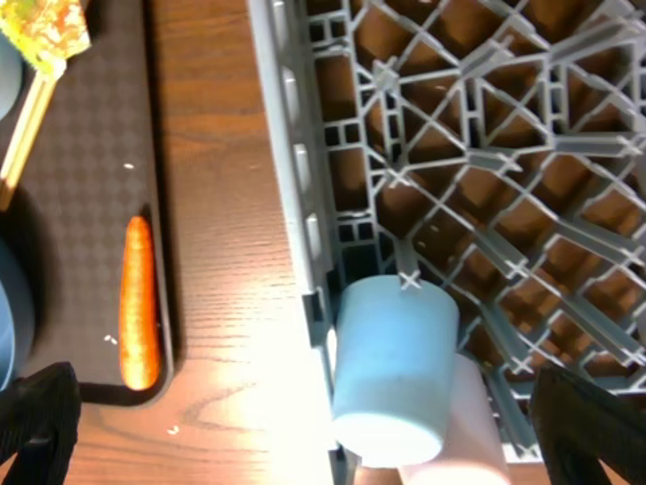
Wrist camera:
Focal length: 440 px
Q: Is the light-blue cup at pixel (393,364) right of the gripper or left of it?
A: Right
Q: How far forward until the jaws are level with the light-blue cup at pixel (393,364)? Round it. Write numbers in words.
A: Four inches
